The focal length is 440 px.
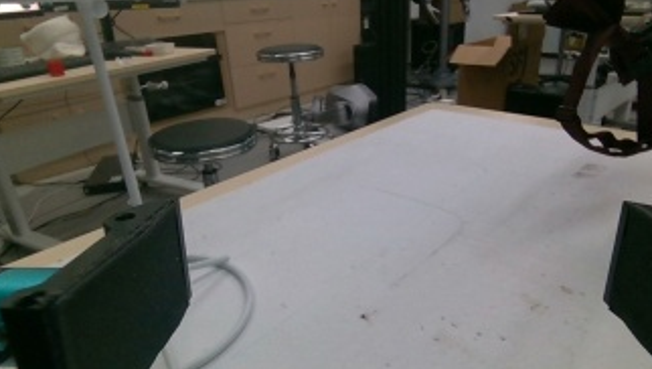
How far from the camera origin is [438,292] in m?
0.307

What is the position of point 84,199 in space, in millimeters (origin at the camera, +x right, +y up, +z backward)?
(-1114, -71, -2081)

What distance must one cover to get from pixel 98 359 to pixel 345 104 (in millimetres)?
2544

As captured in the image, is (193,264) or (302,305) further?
(193,264)

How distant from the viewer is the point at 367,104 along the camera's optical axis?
100.85 inches

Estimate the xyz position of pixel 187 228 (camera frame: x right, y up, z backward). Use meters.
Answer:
(-0.129, -0.041, -0.417)

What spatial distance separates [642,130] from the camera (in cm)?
35.8

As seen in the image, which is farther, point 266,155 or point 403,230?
point 266,155

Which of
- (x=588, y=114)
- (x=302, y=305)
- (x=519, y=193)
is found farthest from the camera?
(x=588, y=114)

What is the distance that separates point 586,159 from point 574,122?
0.243 m

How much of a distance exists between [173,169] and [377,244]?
204.8 cm

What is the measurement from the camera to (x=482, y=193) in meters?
0.449

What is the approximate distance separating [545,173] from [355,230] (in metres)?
0.252

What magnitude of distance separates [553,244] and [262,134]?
252.3cm

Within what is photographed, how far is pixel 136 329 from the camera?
0.073 m

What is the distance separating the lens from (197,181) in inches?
84.86

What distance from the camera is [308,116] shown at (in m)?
2.727

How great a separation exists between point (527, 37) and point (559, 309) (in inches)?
96.19

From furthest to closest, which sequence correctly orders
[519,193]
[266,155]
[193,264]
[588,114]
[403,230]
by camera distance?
1. [266,155]
2. [588,114]
3. [519,193]
4. [403,230]
5. [193,264]

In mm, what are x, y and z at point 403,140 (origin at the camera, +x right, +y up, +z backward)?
(110, 61, -613)

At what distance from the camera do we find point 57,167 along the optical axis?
89.65 inches

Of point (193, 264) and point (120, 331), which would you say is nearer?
point (120, 331)

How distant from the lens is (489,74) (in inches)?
92.36
